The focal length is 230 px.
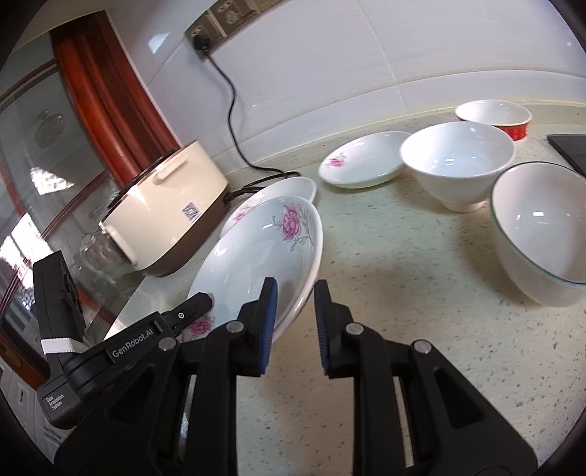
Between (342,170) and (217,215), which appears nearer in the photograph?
(342,170)

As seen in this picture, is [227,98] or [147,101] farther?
[147,101]

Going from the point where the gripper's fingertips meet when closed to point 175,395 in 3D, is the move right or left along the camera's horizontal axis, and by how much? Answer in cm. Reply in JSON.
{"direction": "left", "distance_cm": 3.9}

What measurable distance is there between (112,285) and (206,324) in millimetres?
537

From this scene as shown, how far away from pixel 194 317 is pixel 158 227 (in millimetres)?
201

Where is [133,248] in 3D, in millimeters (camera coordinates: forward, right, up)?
(292, -264, -26)

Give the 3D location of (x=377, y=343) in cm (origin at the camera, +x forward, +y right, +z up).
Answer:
(6.6, 2.8, -3.8)

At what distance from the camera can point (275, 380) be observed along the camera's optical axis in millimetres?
133

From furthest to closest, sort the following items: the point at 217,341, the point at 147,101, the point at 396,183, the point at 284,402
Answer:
the point at 147,101
the point at 396,183
the point at 284,402
the point at 217,341

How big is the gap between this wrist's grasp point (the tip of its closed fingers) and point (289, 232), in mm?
53

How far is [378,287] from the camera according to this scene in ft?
0.492

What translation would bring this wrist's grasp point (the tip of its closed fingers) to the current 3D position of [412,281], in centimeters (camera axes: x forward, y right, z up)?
(0.9, 8.1, 0.3)

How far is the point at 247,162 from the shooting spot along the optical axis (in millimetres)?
457

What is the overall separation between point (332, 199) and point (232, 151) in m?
0.297

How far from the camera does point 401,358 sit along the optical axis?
0.063 meters

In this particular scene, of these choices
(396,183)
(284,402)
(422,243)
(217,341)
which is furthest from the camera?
(396,183)

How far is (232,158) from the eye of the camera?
1.549 ft

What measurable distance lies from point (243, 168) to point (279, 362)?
1.384 feet

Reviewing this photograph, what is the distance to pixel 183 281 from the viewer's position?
0.307 metres

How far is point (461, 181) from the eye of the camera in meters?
0.118

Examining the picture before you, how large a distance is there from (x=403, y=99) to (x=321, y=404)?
35.8cm

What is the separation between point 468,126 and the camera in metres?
0.137

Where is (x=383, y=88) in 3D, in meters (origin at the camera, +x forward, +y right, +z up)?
(0.253, 0.126, 0.208)

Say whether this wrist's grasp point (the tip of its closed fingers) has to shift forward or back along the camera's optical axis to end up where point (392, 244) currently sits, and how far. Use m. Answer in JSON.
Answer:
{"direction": "forward", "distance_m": 0.043}

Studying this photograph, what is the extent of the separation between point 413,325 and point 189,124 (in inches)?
22.30

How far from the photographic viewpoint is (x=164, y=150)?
0.487 metres
